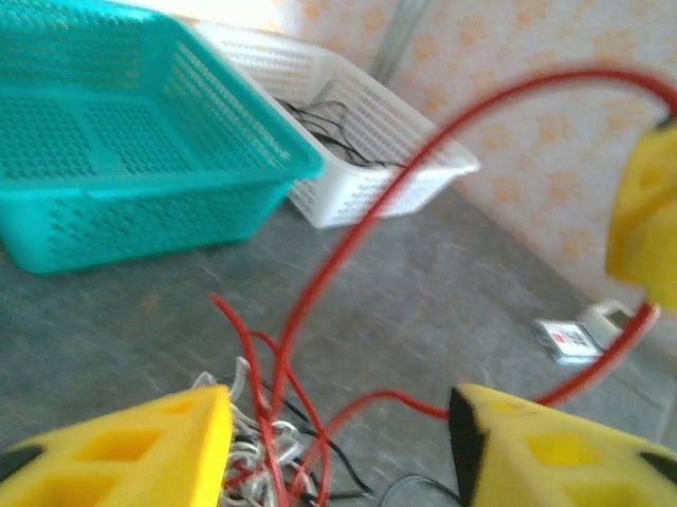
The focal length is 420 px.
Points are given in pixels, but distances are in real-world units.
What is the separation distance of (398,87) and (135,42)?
0.503m

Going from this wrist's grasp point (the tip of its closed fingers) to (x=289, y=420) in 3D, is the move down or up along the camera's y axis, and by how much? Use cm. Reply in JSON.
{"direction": "down", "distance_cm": 8.2}

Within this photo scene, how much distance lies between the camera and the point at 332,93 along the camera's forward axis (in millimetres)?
695

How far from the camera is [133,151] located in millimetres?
450

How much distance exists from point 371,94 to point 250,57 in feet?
0.629

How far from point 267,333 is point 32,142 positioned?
301mm

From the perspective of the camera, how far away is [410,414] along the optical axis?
1.095 feet

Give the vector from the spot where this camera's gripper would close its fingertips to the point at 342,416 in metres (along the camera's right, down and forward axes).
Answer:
(0.005, 0.086, 0.215)

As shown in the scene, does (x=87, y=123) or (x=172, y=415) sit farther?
(x=87, y=123)

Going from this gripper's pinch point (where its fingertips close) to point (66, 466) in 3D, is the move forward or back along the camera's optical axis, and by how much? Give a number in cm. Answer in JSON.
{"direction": "back", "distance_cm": 3.2}

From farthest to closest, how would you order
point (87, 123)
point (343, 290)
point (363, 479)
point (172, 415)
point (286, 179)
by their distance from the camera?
point (87, 123), point (343, 290), point (286, 179), point (363, 479), point (172, 415)

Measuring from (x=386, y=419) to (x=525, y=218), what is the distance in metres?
0.520

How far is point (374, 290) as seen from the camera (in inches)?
17.07

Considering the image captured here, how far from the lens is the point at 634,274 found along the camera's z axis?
0.253 feet

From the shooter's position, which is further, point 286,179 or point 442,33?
point 442,33

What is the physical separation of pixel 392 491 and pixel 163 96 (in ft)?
1.689

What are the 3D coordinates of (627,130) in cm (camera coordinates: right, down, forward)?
(41.8, -17.6, 58.5)

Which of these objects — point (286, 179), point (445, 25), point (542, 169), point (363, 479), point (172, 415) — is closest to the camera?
point (172, 415)

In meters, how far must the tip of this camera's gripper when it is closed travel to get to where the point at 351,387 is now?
0.249

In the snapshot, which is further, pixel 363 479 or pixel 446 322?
pixel 446 322

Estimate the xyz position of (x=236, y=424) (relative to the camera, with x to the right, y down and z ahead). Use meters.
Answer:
(-0.064, 0.112, 0.273)

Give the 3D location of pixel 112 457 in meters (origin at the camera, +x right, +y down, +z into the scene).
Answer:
(-0.040, 0.037, 0.074)

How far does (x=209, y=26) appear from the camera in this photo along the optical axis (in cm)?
54.6

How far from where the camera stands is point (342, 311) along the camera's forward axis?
0.393 m

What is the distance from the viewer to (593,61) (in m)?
0.597

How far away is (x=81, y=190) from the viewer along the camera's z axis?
232mm

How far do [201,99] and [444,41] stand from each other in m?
0.487
